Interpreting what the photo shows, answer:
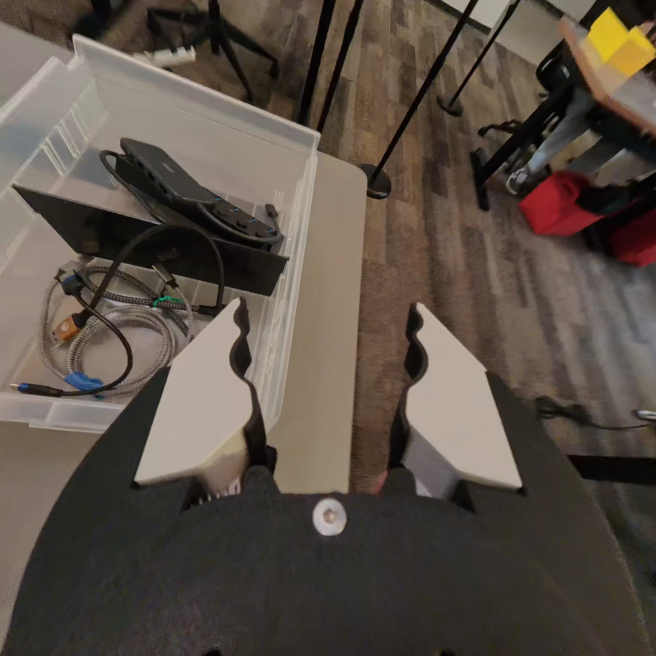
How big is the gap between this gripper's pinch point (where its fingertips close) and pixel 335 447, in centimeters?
17.7

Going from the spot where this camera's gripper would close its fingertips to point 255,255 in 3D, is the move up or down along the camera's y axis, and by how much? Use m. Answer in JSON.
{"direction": "up", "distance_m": 0.048}

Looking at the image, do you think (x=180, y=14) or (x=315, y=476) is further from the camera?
(x=180, y=14)

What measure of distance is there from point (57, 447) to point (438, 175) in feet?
7.201

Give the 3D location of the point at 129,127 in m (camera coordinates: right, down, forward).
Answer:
(-0.203, -0.205, 0.282)

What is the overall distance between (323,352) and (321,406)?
0.057 metres

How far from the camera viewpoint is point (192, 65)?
4.808 ft

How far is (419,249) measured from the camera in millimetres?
1508

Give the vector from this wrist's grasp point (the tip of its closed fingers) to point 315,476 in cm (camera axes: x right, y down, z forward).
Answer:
(-1.2, 15.2, 10.3)

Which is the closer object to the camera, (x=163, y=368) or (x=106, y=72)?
(x=163, y=368)

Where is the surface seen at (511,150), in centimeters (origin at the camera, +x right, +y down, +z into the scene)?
(114.8, -111.4, 172.4)

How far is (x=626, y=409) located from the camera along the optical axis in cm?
155.8

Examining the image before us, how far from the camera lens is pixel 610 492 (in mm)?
1294

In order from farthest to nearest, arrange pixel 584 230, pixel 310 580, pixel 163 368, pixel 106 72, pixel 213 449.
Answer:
pixel 584 230, pixel 106 72, pixel 163 368, pixel 213 449, pixel 310 580

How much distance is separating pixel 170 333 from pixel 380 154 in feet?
6.192

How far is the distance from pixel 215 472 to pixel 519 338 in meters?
1.783

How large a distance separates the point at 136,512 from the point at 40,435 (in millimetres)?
240

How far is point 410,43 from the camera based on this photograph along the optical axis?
8.107 feet

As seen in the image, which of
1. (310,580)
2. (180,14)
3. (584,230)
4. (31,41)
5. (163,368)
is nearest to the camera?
(310,580)

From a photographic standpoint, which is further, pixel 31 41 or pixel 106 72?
pixel 31 41

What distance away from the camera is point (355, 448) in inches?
39.55

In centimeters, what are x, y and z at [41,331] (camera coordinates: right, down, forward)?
(-23.4, 0.3, 22.5)

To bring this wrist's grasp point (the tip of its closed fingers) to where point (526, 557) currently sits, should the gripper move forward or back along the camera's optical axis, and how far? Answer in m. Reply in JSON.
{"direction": "back", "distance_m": 0.107}

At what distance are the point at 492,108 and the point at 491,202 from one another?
1.346 meters

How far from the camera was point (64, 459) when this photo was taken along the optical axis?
20.6 cm

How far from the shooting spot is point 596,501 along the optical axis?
125.4 centimetres

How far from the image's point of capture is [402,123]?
1.296 m
